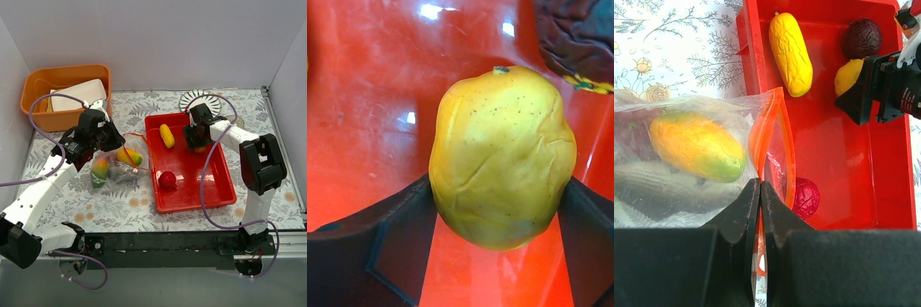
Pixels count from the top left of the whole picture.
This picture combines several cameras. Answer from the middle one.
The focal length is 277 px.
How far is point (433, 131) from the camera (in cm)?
15.1
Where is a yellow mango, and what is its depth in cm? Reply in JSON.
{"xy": [500, 156], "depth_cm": 10.0}
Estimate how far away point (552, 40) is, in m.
0.096
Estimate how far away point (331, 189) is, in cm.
16.0
